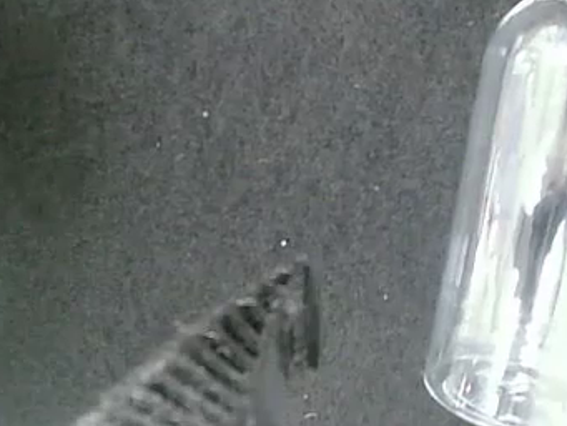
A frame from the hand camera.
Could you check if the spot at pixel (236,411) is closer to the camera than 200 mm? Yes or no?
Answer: Yes.
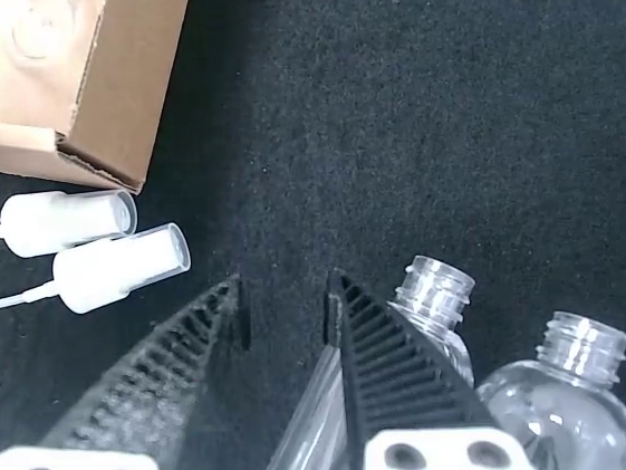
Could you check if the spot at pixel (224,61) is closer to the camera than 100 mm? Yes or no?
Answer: No.
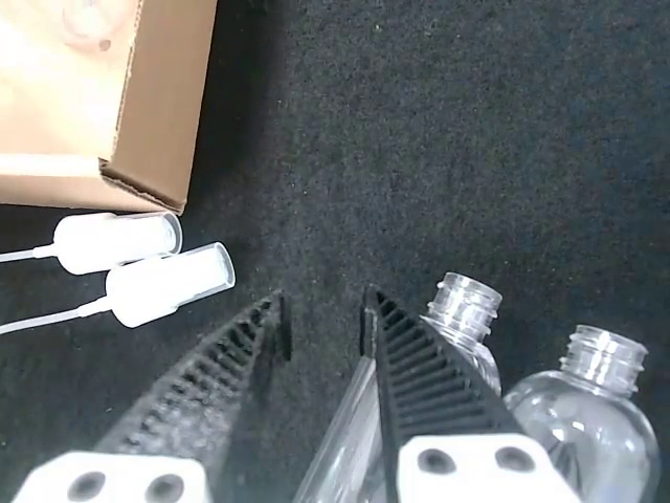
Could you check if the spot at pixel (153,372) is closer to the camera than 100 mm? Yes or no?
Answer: No.
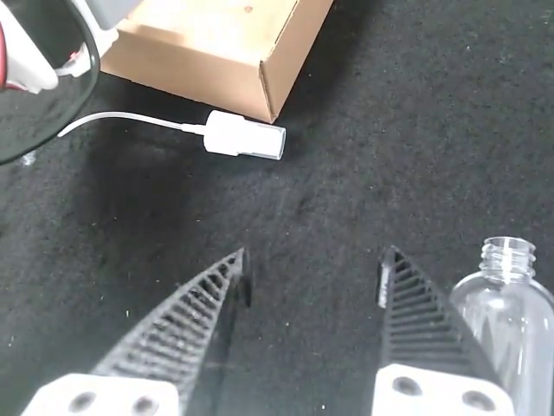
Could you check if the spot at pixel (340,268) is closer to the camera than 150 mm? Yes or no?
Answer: No.
